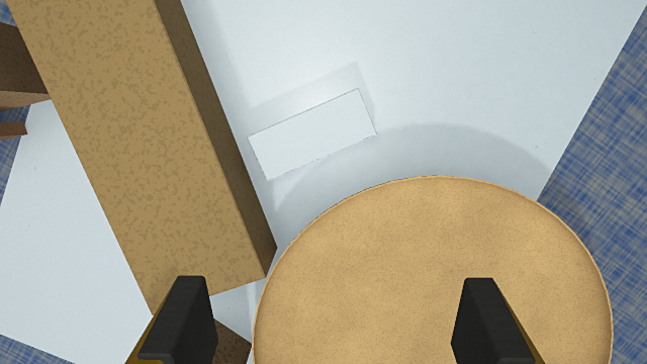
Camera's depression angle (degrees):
80 deg
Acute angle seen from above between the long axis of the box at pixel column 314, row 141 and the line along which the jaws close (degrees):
23 deg
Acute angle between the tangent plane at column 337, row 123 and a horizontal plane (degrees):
0 deg
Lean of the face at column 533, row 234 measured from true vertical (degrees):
63 deg
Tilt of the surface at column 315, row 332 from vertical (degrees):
90 deg
